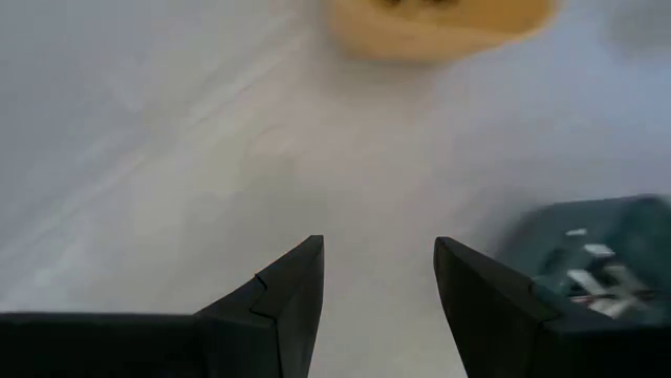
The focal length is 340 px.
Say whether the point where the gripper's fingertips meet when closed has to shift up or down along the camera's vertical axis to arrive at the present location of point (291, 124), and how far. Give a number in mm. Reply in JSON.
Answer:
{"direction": "up", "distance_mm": 57}

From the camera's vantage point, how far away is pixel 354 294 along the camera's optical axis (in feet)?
0.659

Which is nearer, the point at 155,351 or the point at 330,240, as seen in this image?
the point at 155,351

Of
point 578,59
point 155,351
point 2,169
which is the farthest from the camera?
point 578,59

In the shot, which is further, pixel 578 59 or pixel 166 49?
pixel 578 59

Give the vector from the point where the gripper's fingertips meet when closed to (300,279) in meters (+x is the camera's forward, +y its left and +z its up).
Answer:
(-0.033, 0.019, -0.001)

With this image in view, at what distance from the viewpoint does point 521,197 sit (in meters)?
0.220

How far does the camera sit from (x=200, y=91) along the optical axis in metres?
0.177

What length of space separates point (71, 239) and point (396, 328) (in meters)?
0.184

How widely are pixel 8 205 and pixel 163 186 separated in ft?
0.229

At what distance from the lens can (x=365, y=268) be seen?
0.201 meters

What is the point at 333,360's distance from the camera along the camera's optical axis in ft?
0.658

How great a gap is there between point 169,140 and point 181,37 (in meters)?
0.053

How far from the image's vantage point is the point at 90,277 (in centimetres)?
17.2

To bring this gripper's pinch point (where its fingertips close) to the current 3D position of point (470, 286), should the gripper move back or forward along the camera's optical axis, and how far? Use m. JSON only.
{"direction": "back", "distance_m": 0.030}

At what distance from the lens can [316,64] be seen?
0.617 feet

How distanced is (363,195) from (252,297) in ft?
0.451

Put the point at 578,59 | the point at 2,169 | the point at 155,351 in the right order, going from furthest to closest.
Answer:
1. the point at 578,59
2. the point at 2,169
3. the point at 155,351

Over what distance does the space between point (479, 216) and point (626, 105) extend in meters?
0.135

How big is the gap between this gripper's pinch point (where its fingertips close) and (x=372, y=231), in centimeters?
9.2

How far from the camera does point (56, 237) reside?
16.7 cm

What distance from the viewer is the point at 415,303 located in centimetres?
20.9

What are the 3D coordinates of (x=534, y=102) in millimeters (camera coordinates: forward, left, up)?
(218, -126, 58)

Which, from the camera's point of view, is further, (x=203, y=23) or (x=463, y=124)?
(x=463, y=124)

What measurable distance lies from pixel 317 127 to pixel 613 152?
0.208m

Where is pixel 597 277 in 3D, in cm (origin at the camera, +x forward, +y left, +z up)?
(21.7, -16.7, -5.5)

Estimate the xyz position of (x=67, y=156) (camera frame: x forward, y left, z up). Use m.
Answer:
(0.166, 0.134, 0.018)
